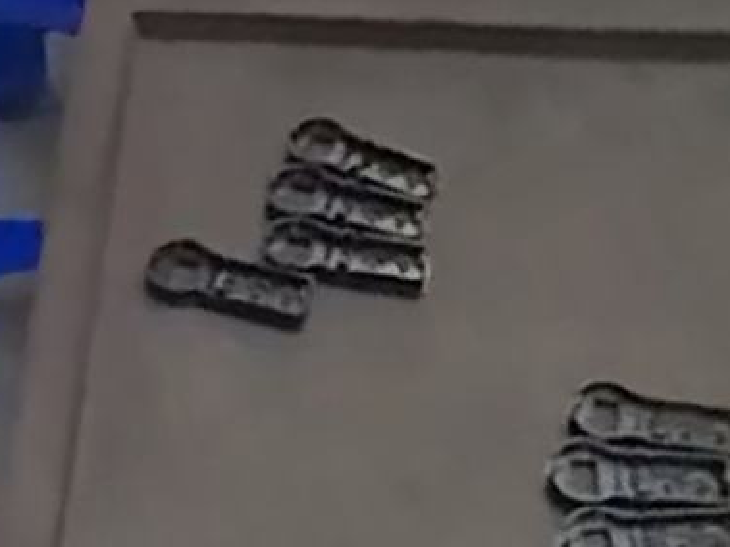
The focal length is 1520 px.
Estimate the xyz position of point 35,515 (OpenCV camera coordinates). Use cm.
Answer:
(-9.7, 7.1, 44.1)

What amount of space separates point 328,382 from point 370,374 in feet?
0.046

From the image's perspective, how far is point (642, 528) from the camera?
1.480 feet

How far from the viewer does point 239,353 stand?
0.487 meters

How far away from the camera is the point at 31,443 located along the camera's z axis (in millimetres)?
455

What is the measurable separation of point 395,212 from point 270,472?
0.373ft

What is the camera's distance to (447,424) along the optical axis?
1.516ft

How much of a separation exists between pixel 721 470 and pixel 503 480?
0.220 ft

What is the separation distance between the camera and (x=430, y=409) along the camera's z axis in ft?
1.528

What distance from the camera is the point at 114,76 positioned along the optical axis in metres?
0.529

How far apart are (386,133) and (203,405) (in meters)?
0.130

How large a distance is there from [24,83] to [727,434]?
1.202 metres

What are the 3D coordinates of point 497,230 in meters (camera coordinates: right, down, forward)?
(0.045, -0.015, 0.523)

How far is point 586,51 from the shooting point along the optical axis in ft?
1.906

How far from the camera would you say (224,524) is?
0.442m

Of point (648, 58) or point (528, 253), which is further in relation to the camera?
point (648, 58)

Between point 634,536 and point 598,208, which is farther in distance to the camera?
point 598,208

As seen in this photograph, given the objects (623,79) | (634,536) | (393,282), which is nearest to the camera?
(634,536)

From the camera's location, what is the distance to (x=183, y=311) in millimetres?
496

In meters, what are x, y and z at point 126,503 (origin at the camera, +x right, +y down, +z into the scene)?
(-0.071, 0.068, 0.445)

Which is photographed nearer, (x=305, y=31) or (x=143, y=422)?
(x=143, y=422)

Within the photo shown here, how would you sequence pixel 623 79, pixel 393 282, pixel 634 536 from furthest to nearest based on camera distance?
pixel 623 79, pixel 393 282, pixel 634 536

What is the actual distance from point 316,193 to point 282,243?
0.083ft
